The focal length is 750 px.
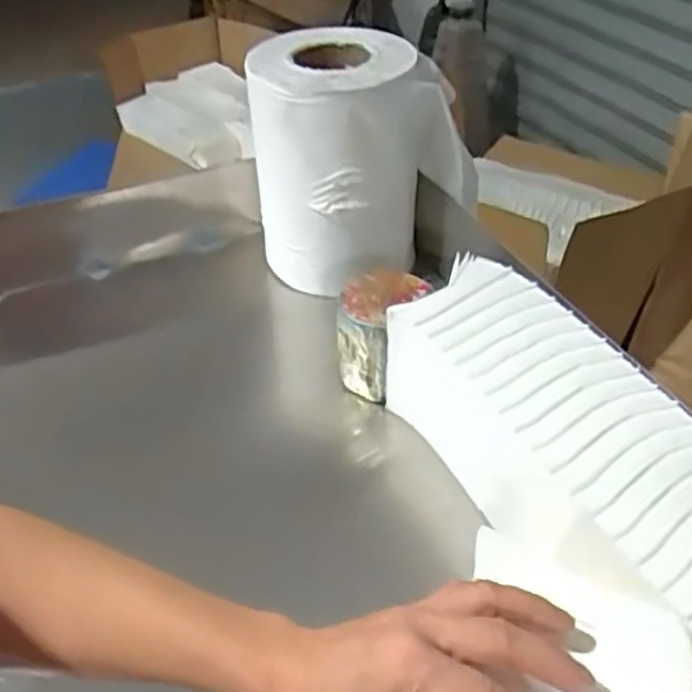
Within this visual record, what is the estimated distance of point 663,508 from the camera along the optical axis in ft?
1.476

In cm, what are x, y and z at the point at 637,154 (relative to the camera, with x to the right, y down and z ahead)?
(89.2, -58.7, 229.4)

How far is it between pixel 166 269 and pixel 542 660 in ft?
2.182

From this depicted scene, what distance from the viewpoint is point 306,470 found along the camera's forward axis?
0.885 meters

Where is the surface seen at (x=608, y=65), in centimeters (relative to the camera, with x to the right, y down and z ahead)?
(75.1, -80.3, 215.2)

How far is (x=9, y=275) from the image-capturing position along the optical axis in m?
0.811

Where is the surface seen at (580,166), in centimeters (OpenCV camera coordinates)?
(59.7, -45.7, 191.1)

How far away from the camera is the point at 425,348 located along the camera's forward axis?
58.3cm

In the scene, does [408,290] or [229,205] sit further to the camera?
[229,205]

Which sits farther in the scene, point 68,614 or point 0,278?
point 0,278

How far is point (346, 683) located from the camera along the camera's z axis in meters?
0.339

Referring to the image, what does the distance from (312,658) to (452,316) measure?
1.042 feet

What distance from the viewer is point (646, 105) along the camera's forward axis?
2.171 m

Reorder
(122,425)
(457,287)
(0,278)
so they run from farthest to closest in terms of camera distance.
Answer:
(122,425) → (0,278) → (457,287)

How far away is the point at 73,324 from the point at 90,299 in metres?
0.034

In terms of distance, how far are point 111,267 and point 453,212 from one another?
15.45 inches

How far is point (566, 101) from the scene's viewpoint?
2370mm

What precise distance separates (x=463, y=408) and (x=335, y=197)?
27.3cm

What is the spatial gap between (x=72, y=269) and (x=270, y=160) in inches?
10.69

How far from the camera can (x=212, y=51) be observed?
2228 millimetres

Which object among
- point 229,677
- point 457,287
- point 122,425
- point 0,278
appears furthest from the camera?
point 122,425

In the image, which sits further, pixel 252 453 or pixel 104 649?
pixel 252 453

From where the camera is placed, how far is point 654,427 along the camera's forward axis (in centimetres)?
49.8
